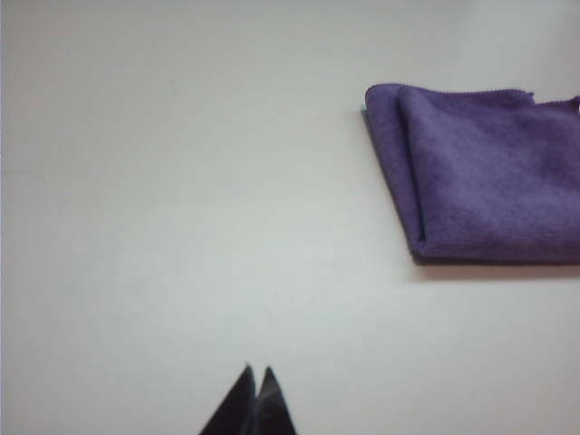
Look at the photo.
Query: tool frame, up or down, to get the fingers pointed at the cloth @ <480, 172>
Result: down
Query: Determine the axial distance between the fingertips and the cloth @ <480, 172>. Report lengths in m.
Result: roughly 0.181 m
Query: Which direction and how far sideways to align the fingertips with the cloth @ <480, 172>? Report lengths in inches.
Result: 4.9 in to the right
